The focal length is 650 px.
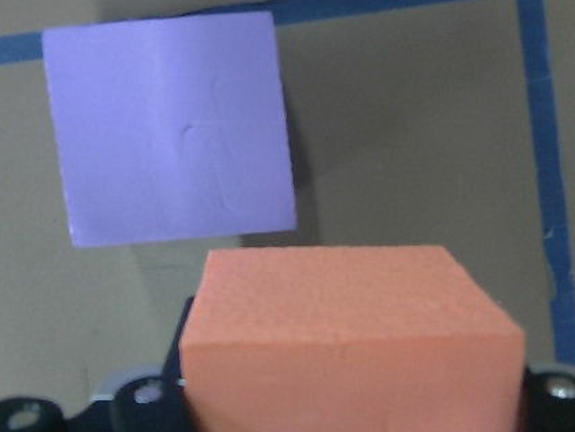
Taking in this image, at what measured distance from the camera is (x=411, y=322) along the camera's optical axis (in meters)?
0.115

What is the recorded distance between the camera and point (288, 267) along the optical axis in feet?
0.457

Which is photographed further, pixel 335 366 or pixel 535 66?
pixel 535 66

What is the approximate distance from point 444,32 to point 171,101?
0.111 meters

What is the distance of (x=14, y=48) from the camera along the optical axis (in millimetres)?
224

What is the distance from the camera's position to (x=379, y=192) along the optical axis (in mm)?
237

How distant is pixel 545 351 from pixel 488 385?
0.157m

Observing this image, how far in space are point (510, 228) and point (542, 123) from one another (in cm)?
4.0

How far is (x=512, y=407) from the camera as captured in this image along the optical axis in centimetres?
10.7

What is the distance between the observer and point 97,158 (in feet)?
0.568

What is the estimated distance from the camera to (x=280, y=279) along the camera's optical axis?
0.134 meters

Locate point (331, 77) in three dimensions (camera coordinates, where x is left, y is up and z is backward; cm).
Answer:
(-1.6, 5.0, -23.0)

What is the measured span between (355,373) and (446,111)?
147 millimetres

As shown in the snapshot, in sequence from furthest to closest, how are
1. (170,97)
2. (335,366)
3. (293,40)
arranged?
1. (293,40)
2. (170,97)
3. (335,366)

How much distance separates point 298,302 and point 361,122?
0.405 feet

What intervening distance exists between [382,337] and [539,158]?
0.155 metres

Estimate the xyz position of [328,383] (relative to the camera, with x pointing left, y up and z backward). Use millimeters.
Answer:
(-7, -28, -110)

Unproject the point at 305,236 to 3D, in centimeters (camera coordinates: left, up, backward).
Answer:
(-0.7, -0.8, -23.9)

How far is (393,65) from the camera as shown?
0.230 metres

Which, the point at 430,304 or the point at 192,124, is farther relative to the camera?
the point at 192,124

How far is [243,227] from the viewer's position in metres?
0.177

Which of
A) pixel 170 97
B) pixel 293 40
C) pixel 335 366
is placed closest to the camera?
pixel 335 366

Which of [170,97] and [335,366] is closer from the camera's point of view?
[335,366]
